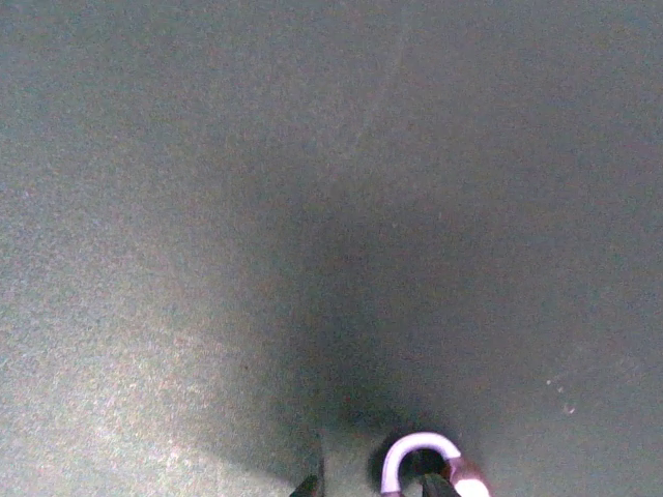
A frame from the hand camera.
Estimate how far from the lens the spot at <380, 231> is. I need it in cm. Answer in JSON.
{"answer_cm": 10.7}
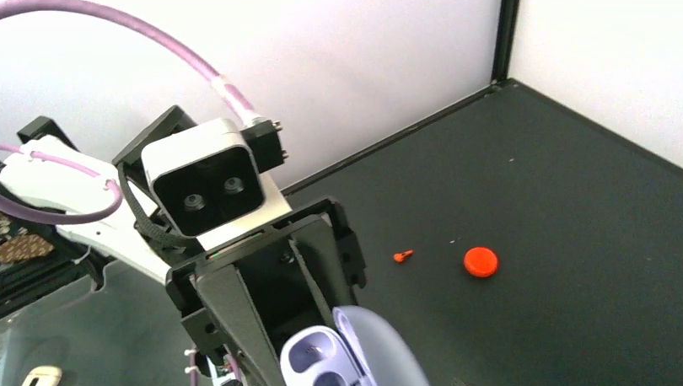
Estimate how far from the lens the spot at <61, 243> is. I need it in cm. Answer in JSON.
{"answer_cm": 63.7}
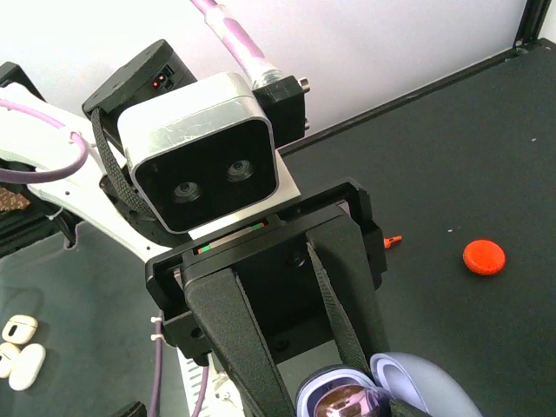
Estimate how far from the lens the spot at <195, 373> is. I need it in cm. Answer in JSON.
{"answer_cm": 52.4}
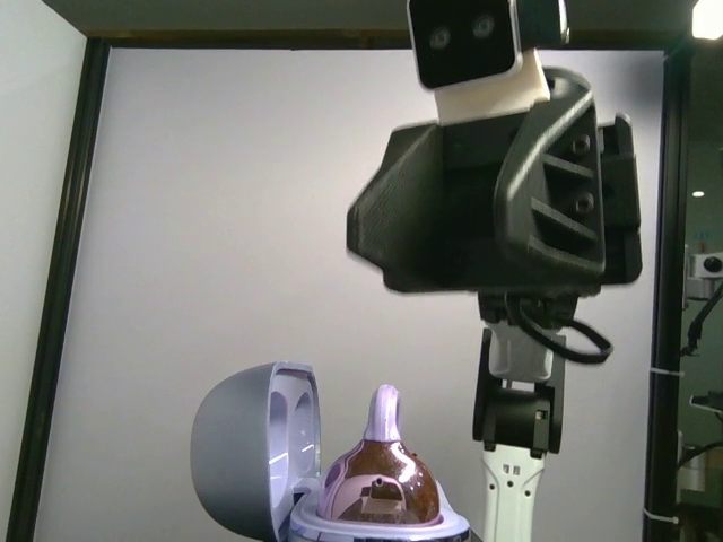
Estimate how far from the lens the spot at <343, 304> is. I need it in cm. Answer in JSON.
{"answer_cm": 83.1}
